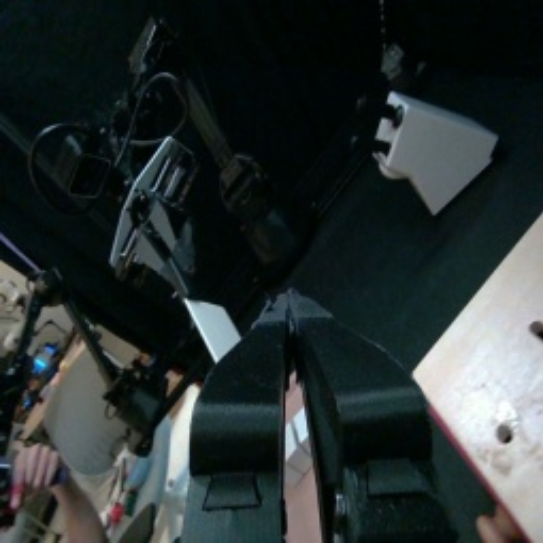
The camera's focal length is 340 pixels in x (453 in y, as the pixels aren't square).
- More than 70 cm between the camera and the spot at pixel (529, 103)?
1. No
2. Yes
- 1
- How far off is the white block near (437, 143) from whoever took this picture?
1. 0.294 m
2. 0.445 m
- 2
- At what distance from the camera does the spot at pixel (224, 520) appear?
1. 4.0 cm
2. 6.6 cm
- 2
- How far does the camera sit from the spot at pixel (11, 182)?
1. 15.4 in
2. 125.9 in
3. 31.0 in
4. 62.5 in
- 3
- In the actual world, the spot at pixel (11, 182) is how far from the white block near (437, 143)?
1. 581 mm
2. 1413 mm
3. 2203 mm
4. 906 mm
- 4
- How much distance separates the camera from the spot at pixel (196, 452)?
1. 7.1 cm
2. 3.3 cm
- 1
